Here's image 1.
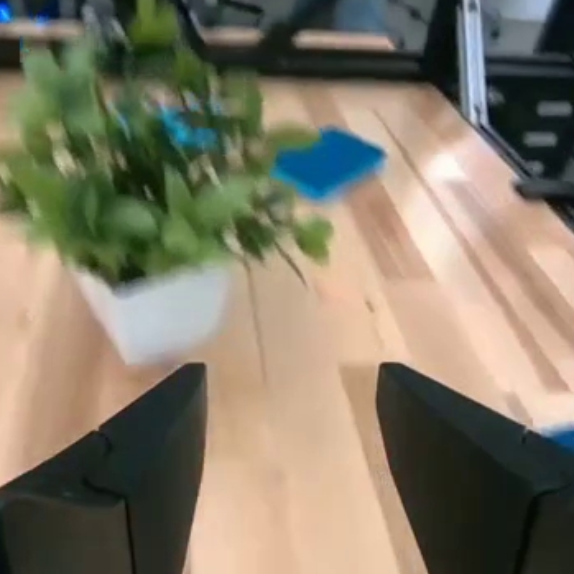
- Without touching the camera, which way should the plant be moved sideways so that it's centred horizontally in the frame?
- Right
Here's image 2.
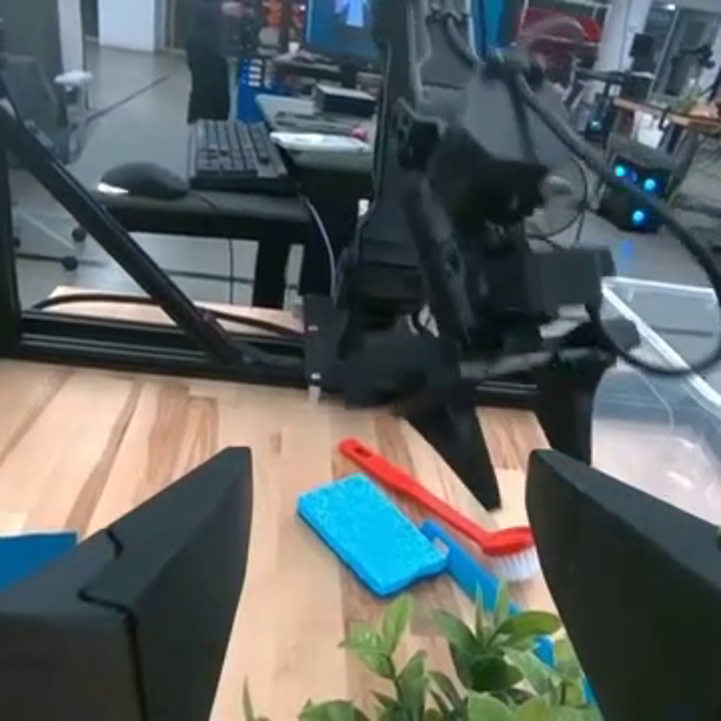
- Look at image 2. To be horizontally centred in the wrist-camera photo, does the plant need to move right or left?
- Left
